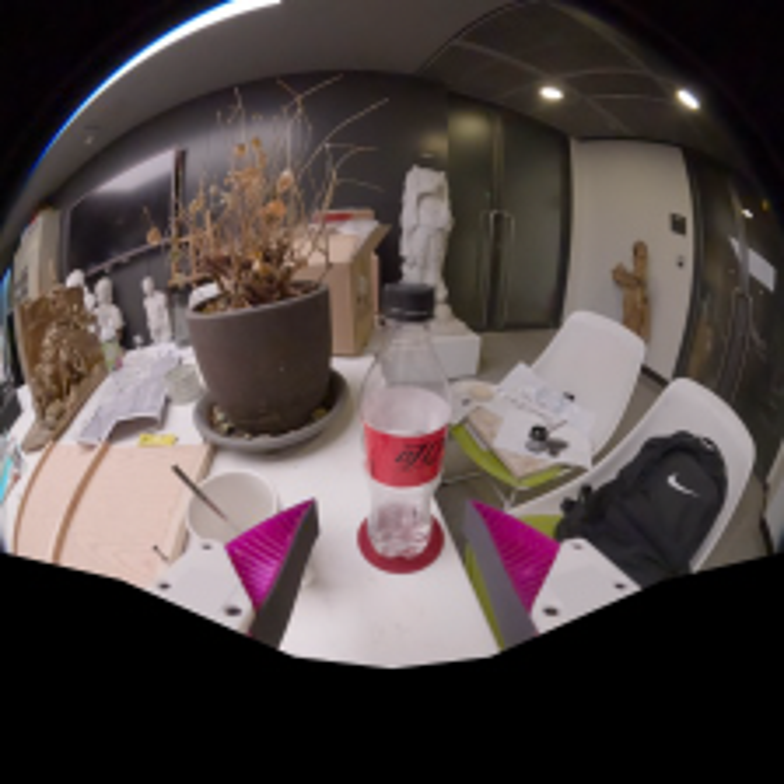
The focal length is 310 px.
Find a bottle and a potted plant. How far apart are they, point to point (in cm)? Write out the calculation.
Bottle: at (404, 407), depth ≈ 17.8 cm
Potted plant: at (264, 344), depth ≈ 34.5 cm
Gap across the image ≈ 17.6 cm
Depth gap = 34.5 - 17.8 = 16.7 cm
Total distance = sqrt(gap across the image^2 + depth gap^2) = sqrt(17.6^2 + 16.7^2) = 24.3 cm
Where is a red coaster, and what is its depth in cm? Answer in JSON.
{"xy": [435, 547], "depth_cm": 27.9}
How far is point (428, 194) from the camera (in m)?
1.757
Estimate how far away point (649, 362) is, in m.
2.275
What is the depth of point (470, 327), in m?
3.135
